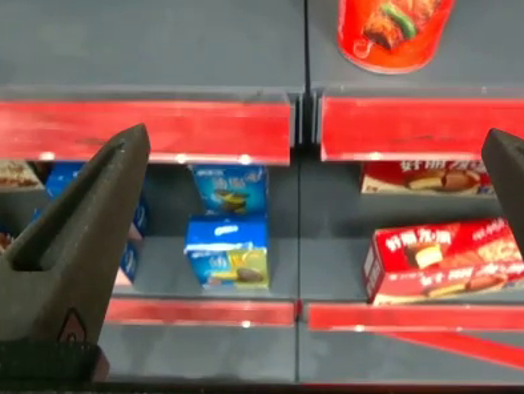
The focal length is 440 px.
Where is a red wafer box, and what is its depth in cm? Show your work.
Pixel: (430, 261)
Endpoints: (440, 223), (447, 295)
Apparent size = sqrt((447 - 440)^2 + (295 - 223)^2) = 72 px
Actual size ≈ 9.5 cm
Distance = focal length * actual size / apparent size = 440 * 9.5 / 72 = 58.1 cm
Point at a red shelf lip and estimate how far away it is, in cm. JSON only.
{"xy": [205, 132], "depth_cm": 28.1}
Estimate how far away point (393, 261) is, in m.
0.531
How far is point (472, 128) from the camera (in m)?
0.276
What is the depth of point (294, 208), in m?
0.693
